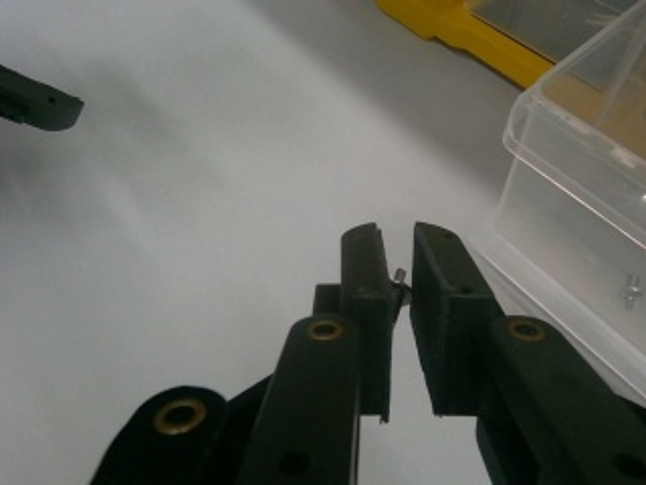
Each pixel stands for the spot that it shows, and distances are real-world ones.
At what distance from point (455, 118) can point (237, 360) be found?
182 mm

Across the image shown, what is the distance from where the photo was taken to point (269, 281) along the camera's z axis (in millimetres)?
218

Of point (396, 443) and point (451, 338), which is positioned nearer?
point (451, 338)

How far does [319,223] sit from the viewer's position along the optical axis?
23.2 cm

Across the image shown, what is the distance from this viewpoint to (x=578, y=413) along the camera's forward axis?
2.04 inches

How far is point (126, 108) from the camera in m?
0.293

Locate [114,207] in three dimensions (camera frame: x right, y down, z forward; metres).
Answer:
(-0.116, -0.020, 0.252)

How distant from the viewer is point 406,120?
0.855ft

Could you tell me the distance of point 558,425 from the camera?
0.050 meters

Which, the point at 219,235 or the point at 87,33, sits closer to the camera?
the point at 219,235

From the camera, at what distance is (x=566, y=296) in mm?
195

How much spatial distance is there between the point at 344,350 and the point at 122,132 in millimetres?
263

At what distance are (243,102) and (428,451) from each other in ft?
0.742

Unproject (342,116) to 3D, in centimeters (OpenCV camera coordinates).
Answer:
(1.2, -7.7, 26.8)

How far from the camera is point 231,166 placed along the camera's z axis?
0.846 feet

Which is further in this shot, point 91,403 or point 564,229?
point 91,403

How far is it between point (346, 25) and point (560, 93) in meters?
0.214
